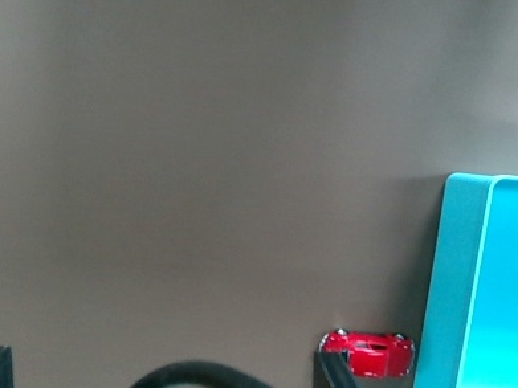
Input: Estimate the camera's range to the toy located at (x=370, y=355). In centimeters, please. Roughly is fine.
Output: 53
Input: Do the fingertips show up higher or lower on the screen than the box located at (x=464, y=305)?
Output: lower
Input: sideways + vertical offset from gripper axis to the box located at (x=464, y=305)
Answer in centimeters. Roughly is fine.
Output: right: 25, down: 9
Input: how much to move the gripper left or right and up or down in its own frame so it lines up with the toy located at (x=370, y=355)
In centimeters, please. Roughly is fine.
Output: right: 19, down: 17
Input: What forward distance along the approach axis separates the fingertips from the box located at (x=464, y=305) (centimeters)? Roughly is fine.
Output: 29
